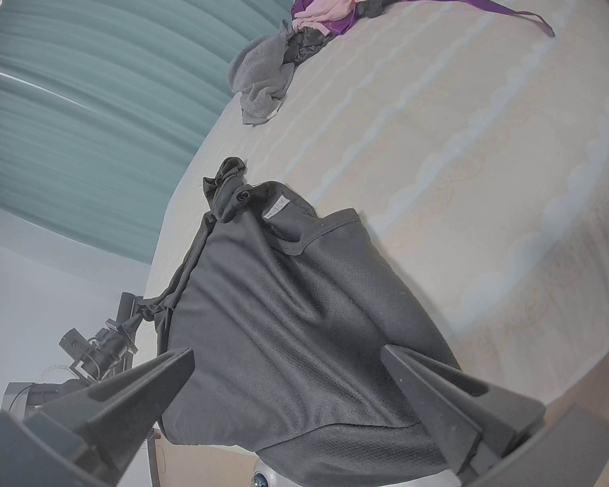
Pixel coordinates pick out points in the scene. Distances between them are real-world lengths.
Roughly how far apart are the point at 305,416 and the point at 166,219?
136.1 cm

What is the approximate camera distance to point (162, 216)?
6.009ft

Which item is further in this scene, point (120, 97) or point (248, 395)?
point (120, 97)

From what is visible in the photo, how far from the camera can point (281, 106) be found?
355 mm

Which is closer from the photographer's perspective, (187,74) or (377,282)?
(377,282)

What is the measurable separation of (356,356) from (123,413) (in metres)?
0.114

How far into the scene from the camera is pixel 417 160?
5.27 inches

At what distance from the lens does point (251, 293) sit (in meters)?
0.205

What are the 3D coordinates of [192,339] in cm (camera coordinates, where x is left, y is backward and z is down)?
(17.5, -27.7, 15.2)

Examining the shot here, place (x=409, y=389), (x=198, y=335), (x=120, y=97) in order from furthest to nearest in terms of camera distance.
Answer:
(x=120, y=97)
(x=198, y=335)
(x=409, y=389)

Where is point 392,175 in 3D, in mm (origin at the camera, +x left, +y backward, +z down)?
(-66, -145, -51)

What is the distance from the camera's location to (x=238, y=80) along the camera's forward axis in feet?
1.164

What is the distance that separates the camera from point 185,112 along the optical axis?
123.6 cm

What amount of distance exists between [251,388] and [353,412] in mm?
104

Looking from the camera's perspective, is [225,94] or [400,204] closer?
[400,204]

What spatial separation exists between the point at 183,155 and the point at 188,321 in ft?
5.478

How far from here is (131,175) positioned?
1.400 m

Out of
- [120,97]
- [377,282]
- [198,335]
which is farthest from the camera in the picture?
[120,97]

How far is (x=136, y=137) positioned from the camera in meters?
1.207

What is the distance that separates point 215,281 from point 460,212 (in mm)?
285

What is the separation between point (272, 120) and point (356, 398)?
1.377 feet

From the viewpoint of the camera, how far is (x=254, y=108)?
342 millimetres

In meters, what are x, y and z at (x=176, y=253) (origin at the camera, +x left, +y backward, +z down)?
(0.377, -0.539, 0.027)
